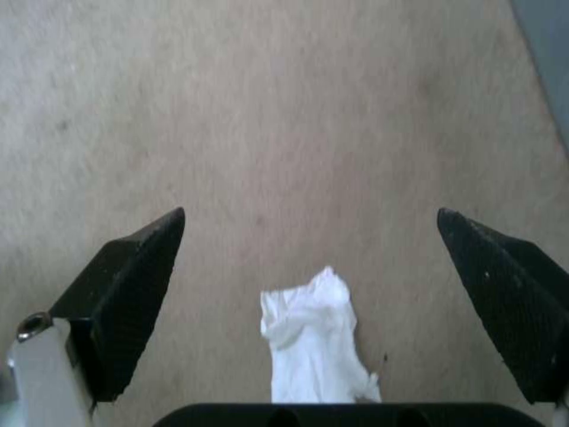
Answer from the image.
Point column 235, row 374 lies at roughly 10.1 in from the camera.
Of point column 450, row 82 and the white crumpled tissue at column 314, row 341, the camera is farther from point column 450, row 82.
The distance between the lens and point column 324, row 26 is 14.5 in.
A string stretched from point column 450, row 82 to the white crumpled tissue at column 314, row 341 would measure 9.8 in.
